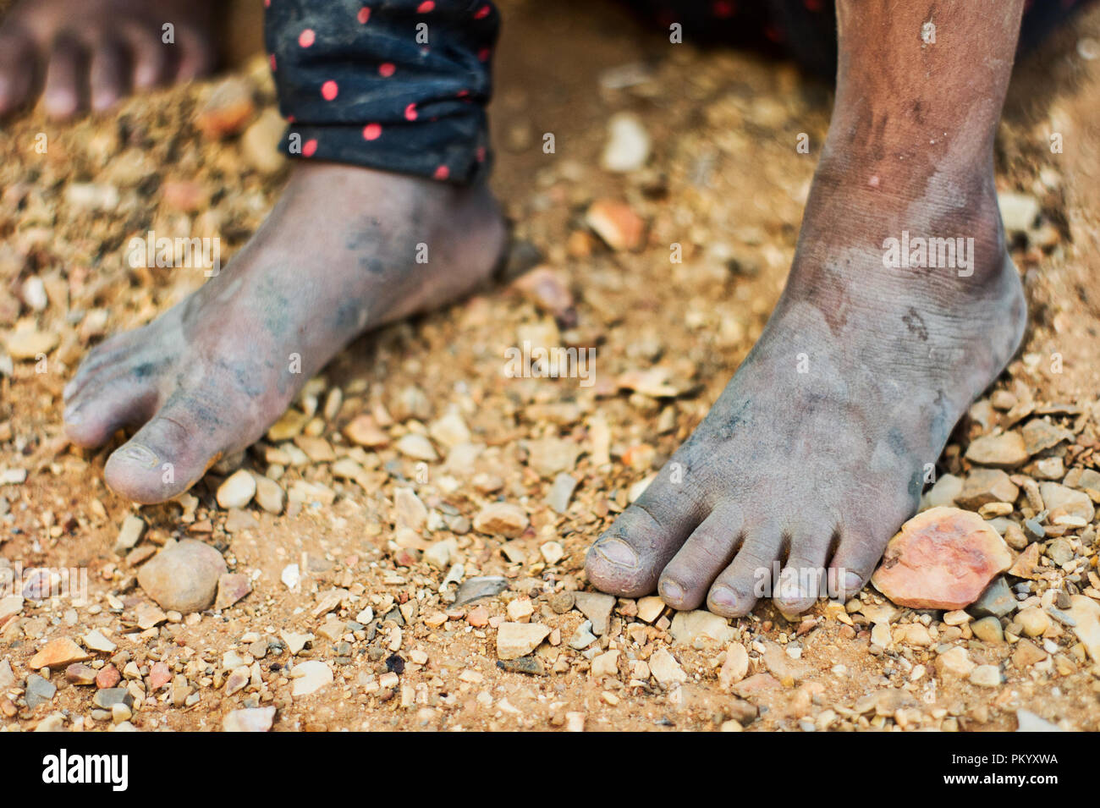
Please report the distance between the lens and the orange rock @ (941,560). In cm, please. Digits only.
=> 36.8
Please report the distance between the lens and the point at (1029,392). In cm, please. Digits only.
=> 41.3
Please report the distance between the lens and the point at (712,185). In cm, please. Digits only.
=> 51.7
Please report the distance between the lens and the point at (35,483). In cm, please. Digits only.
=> 40.9
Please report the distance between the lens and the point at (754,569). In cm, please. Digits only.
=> 36.9
